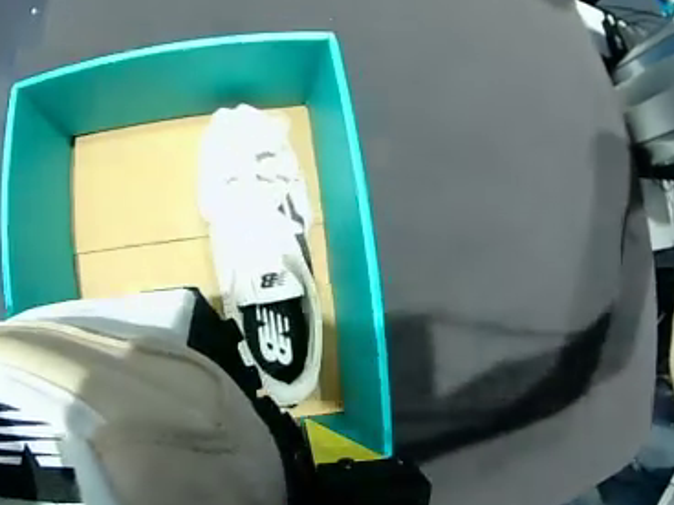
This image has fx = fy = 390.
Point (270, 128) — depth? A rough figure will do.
Approximately 36 centimetres.
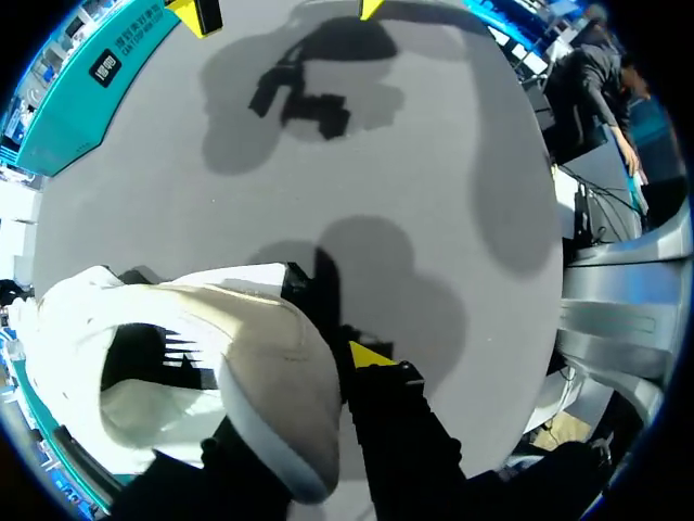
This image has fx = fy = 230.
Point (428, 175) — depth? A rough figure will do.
Approximately 17 centimetres.
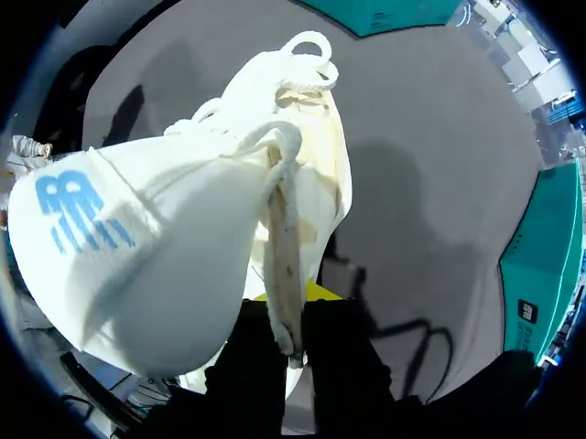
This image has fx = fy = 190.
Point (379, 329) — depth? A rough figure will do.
Approximately 19 centimetres.
